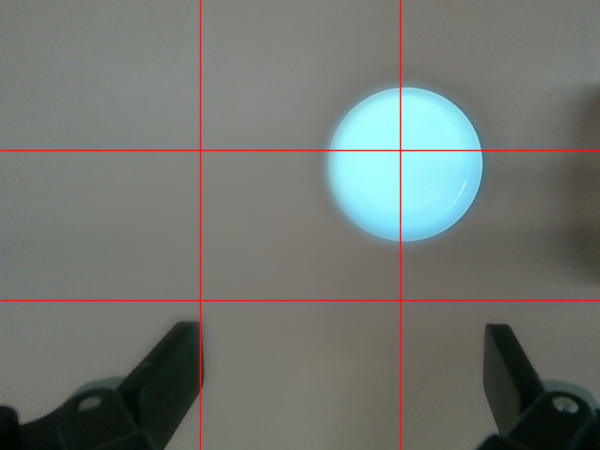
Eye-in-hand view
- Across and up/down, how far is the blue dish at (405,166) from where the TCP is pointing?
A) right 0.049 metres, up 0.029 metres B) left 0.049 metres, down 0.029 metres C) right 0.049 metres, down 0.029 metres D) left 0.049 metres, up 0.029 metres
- A
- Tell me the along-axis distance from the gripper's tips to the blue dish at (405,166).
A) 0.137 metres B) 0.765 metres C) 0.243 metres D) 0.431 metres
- D
